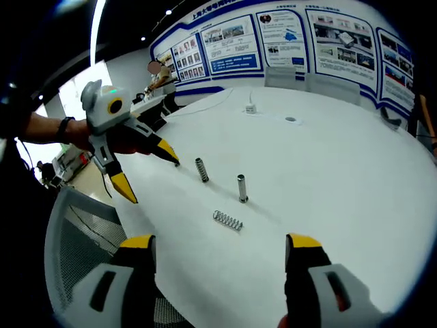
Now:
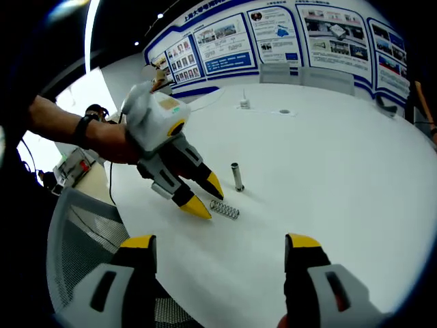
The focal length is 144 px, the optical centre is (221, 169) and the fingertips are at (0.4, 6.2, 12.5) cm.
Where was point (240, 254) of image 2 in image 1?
[242, 265]
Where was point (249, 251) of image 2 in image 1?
[251, 262]
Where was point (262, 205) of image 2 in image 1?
[266, 218]
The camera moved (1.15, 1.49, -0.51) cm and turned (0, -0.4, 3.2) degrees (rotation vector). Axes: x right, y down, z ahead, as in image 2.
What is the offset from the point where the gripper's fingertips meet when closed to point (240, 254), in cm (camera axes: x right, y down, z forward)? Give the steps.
In image 1: (242, 265)
Lens distortion: too large to triangulate
Depth by eye ≈ 17.3 cm
Right of the camera ≈ 2.7 cm
Down from the camera ≈ 11.8 cm
Offset = (right, down, depth) − fingertips = (2.7, 11.8, 17.3) − (0.4, 6.2, 12.5) = (2.3, 5.6, 4.8) cm
If I closed now, would that point be between the fingertips? no
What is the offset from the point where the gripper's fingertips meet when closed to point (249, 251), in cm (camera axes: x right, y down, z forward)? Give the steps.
In image 1: (251, 262)
Lens distortion: too large to triangulate
Depth by eye ≈ 17.4 cm
Right of the camera ≈ 3.9 cm
Down from the camera ≈ 11.4 cm
Offset = (right, down, depth) − fingertips = (3.9, 11.4, 17.4) − (0.4, 6.2, 12.5) = (3.5, 5.2, 4.9) cm
If I closed now, would that point be between the fingertips? no
